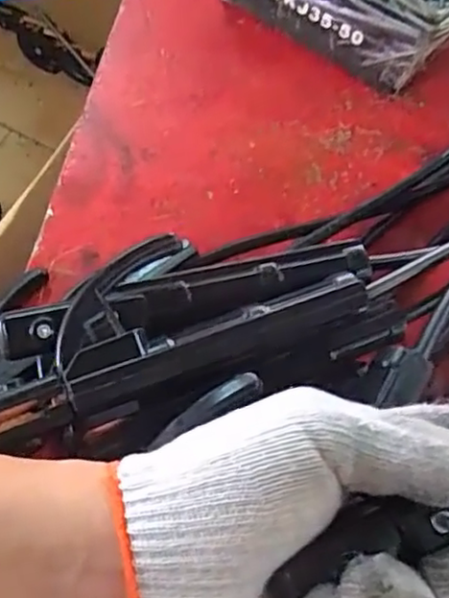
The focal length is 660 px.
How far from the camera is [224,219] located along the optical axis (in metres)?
0.469

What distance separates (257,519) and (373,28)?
410 mm

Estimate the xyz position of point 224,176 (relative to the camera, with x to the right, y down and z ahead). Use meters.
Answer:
(-0.002, -0.087, 0.488)

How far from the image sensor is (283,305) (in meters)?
0.334

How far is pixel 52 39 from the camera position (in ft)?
2.887

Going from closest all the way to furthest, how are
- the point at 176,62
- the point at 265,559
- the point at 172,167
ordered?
the point at 265,559
the point at 172,167
the point at 176,62

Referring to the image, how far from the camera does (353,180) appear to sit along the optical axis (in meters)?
0.504

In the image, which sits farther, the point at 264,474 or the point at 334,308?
the point at 334,308

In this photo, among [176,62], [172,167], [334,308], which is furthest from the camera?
[176,62]

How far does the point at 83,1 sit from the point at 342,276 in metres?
0.680

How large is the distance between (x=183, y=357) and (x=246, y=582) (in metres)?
0.120

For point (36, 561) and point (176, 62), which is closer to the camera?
point (36, 561)

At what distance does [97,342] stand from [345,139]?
29.6cm

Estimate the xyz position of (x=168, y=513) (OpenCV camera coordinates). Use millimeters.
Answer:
(-18, 69, 208)

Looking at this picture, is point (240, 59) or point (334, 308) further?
point (240, 59)

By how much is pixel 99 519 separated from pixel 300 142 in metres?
0.366

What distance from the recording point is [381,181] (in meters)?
0.505

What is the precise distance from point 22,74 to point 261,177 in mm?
540

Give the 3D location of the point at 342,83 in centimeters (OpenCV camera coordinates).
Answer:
(8.8, -16.5, 54.6)

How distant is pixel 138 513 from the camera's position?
0.211 meters

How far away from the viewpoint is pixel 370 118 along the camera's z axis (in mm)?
531

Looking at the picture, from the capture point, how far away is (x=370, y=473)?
0.219m

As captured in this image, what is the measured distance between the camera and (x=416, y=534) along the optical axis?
22.7cm
